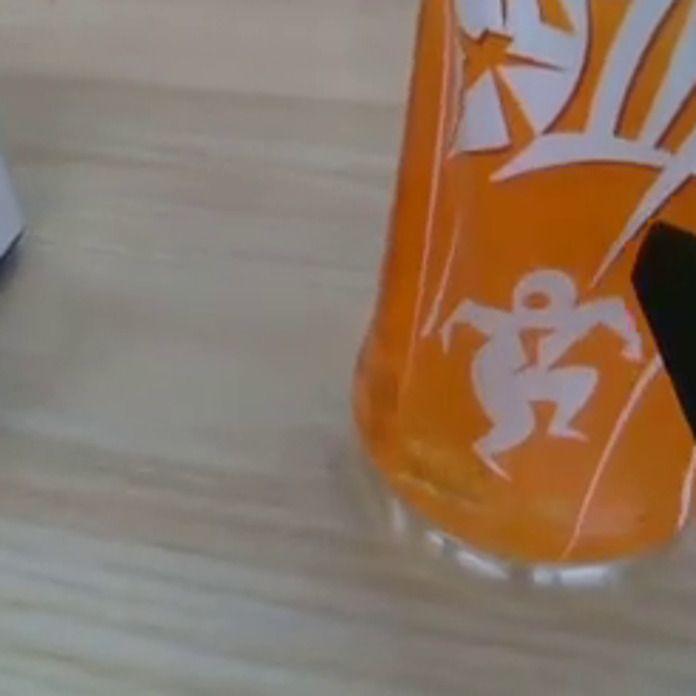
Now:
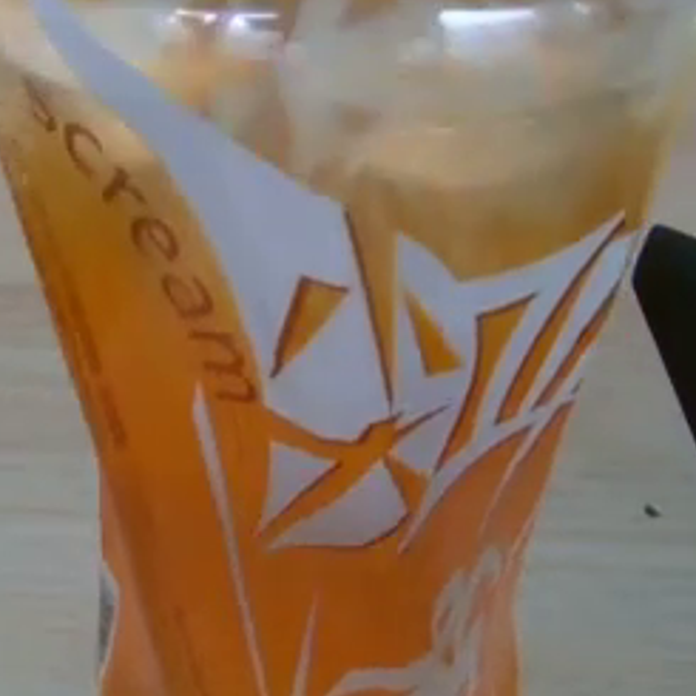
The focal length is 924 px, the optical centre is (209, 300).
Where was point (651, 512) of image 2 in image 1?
out of view
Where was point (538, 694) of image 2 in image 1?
out of view
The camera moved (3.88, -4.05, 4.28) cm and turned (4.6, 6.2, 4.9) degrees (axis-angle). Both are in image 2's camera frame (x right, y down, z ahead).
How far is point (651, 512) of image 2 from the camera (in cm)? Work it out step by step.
Match in image 1: out of view, so can't triangulate
Depth by eye ≈ 20.9 cm
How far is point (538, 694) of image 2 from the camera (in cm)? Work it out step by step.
Match in image 1: out of view, so can't triangulate
Depth by eye ≈ 17.7 cm
